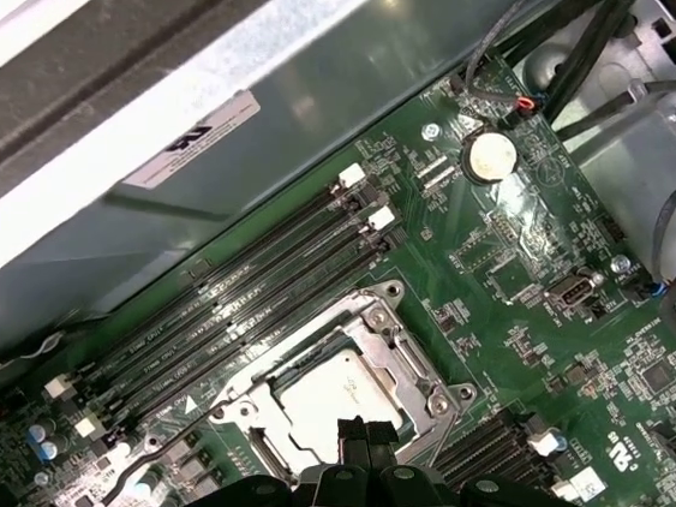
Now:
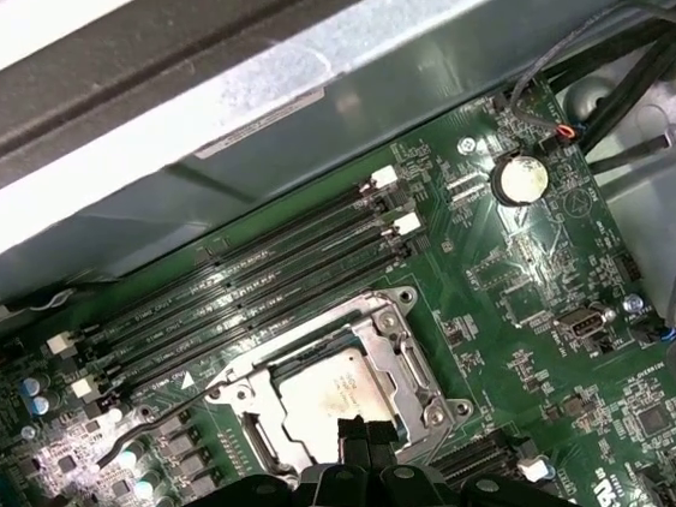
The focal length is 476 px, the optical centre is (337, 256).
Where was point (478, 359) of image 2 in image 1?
[474, 342]
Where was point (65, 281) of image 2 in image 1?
[53, 325]
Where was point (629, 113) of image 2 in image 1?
[590, 75]
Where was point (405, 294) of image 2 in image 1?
[392, 288]
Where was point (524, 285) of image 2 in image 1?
[509, 261]
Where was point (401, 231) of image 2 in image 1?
[377, 226]
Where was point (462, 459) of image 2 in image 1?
[473, 443]
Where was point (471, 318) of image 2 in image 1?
[461, 302]
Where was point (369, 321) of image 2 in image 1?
[359, 320]
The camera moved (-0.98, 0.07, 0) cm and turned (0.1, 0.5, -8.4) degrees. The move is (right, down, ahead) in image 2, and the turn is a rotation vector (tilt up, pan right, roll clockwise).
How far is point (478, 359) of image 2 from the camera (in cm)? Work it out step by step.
Match in image 1: (474, 342)
Lens distortion: small
With the camera's turn undone = (474, 342) rotated by (-0.1, -0.5, 8.4) degrees = (456, 361)
Disparity in x = 456 - 478 = -22 px
Pixels from centre = 456 - 337 = 119 px
Depth = (focal length · move right - pixels from centre · move ahead) / disparity = (476 · (-0.98) - 119 · 0) / (-22) = (-466.48 - 0) / (-22) = -466.48 / (-22) = 21.2 cm
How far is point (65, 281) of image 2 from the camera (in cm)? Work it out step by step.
Match in image 1: (53, 325)
Lens distortion: small
With the camera's turn undone = (53, 325) rotated by (-0.1, -0.5, 8.4) degrees = (40, 283)
Disparity in x = 40 - 65 = -25 px
Pixels from centre = 40 - 337 = -297 px
Depth = (focal length · move right - pixels from centre · move ahead) / disparity = (476 · (-0.98) - (-297) · 0) / (-25) = (-466.48 - 0) / (-25) = -466.48 / (-25) = 18.7 cm
